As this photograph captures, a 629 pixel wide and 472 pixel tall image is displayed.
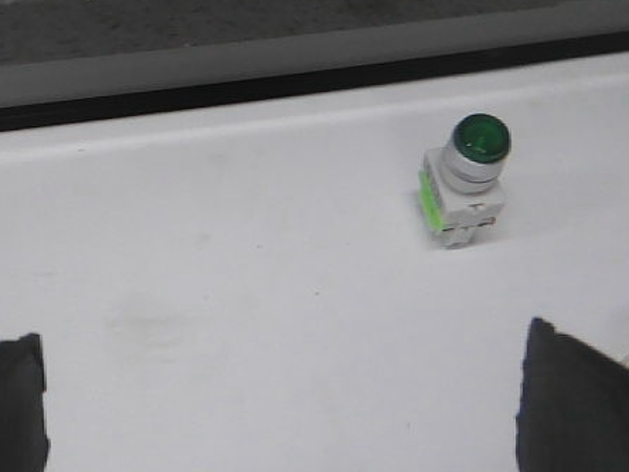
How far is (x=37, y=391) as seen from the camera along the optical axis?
9.9 centimetres

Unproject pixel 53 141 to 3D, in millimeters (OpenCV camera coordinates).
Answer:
(-146, -53, 381)

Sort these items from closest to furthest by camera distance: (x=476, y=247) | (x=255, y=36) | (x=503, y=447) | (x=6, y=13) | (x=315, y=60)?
(x=6, y=13)
(x=503, y=447)
(x=255, y=36)
(x=476, y=247)
(x=315, y=60)

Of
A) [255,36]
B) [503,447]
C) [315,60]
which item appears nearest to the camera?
[503,447]

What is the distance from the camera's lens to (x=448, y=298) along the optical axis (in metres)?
0.360

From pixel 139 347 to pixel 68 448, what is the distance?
0.053 m

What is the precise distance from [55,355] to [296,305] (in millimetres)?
117

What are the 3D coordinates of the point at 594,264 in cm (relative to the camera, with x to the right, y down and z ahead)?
(14.7, 1.5, 37.6)

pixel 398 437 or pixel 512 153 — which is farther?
pixel 512 153

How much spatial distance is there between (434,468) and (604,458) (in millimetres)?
247

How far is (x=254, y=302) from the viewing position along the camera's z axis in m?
0.349

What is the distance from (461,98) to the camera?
42.1 cm

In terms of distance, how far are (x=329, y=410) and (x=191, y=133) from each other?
173 millimetres

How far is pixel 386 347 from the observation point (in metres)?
0.344

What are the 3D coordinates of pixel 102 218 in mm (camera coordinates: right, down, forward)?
(-112, -9, 362)

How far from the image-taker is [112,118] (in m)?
0.395

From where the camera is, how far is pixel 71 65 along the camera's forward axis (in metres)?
0.354

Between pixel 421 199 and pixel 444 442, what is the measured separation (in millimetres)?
121

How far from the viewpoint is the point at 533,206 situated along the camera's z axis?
0.390 m

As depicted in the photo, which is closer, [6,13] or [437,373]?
[6,13]

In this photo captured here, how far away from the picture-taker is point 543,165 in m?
0.404

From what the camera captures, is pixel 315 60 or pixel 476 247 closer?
pixel 476 247

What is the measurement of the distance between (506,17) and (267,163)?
0.521ft
